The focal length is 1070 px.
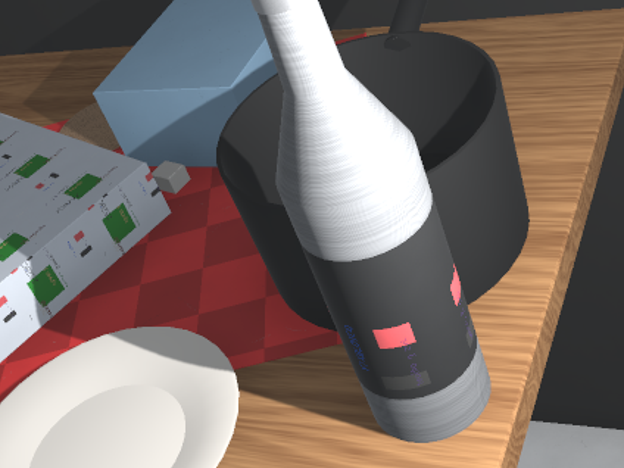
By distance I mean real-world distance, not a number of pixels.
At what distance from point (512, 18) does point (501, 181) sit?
1.094 ft

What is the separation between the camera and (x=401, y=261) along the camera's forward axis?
1.810 ft

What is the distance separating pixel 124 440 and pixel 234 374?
86 mm

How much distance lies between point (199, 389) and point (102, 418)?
0.074m

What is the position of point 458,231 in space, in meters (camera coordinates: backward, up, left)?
(-0.675, 0.001, -0.093)

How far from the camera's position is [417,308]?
0.572 meters

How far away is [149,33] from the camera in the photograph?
99.0cm

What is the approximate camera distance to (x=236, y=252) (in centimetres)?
83.6

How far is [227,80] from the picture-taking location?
0.874 m

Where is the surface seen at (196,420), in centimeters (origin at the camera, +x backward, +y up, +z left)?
(-70.1, -12.1, 7.5)

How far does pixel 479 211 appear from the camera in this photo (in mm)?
679

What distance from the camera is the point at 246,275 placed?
810 millimetres

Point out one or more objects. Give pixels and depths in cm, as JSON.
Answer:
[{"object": "box", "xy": [186, 80], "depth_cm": 89.6}, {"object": "block", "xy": [171, 177], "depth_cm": 91.8}]

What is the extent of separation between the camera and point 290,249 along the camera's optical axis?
0.690 metres
